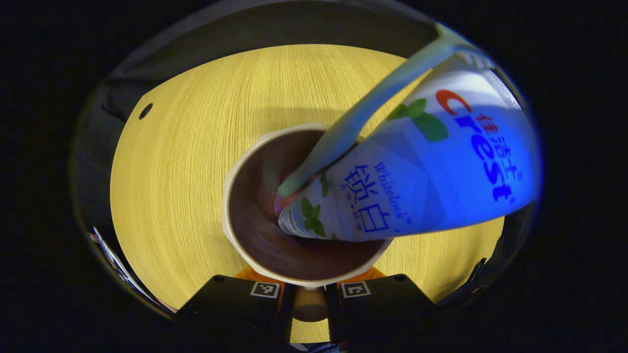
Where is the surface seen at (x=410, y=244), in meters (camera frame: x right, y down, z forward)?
(0.194, 0.144, 0.241)

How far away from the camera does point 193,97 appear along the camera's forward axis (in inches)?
9.02

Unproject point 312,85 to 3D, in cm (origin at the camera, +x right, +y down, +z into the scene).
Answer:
(0.0, -21.8, 26.3)

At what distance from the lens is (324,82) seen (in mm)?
268

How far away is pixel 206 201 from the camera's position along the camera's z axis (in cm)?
20.9

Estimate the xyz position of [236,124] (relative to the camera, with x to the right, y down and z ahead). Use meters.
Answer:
(-0.132, -0.110, 0.234)

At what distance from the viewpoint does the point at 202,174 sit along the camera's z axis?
21.4cm

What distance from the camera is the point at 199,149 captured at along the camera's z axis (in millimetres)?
219

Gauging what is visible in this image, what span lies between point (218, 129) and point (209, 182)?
109 millimetres

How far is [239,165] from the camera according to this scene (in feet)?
0.271

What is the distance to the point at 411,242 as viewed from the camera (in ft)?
0.793

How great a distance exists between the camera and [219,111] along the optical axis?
0.777 ft

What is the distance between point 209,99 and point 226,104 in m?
0.058

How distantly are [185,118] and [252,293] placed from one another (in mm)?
353

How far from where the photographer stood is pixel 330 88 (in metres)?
0.267
